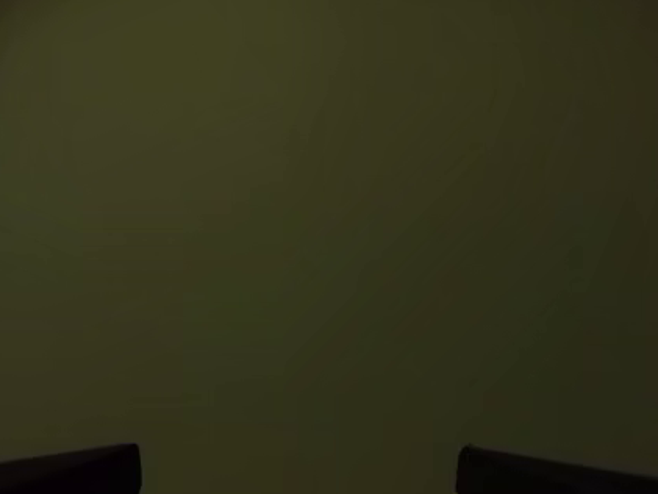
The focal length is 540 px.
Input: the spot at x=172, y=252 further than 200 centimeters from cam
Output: No
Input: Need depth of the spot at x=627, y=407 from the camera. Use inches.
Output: About 21.8 inches from the camera.
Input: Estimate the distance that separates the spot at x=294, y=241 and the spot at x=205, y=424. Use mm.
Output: They're about 238 millimeters apart.
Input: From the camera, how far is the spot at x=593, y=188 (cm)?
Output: Close to 62.8 centimeters.
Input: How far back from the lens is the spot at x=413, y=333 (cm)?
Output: It's 59.8 centimeters away.
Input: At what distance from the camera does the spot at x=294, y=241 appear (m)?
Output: Maybe 0.637 meters.
